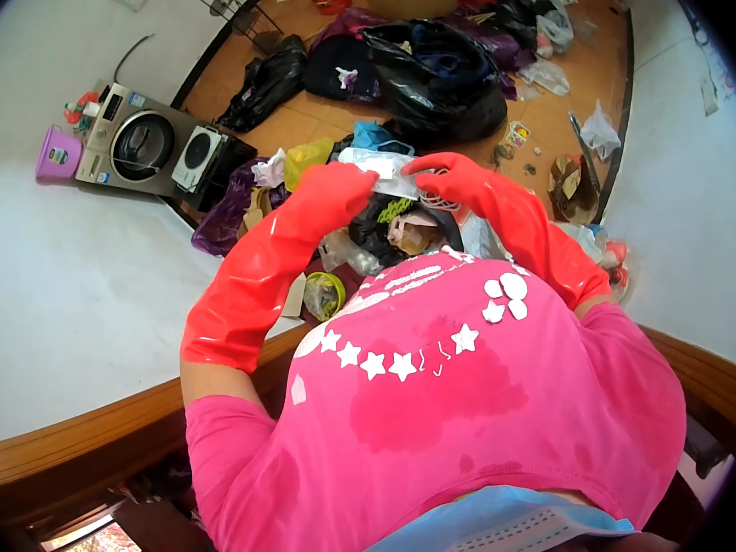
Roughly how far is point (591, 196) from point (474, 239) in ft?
2.105

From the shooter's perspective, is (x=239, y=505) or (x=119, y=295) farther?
(x=119, y=295)

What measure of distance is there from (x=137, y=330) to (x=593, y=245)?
145.4 centimetres

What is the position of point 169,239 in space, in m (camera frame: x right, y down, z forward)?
(-1.114, -0.205, 1.307)

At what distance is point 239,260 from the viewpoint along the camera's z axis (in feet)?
1.134

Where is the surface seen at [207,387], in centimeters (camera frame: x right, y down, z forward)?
(-17.7, 12.7, 26.4)

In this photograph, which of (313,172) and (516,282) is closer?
(516,282)

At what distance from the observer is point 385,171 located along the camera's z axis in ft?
1.380

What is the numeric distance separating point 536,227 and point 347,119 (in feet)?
4.717

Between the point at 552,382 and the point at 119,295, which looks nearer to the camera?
the point at 552,382

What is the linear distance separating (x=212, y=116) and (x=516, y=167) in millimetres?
2024

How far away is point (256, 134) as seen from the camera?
5.257 feet

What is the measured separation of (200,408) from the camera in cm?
23.6

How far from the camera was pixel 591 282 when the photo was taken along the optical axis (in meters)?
0.291

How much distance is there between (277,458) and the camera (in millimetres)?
194

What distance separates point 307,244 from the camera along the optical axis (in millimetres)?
366

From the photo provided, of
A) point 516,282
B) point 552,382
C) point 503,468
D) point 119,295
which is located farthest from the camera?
point 119,295

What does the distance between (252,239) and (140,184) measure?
6.009ft

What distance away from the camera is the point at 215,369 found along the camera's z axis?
279mm

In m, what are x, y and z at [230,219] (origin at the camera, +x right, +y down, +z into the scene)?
(-0.883, -0.368, 1.659)

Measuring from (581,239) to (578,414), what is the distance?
848 mm

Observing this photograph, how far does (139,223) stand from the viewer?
49.07 inches

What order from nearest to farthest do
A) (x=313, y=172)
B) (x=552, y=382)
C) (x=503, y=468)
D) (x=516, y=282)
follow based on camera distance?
(x=503, y=468), (x=552, y=382), (x=516, y=282), (x=313, y=172)
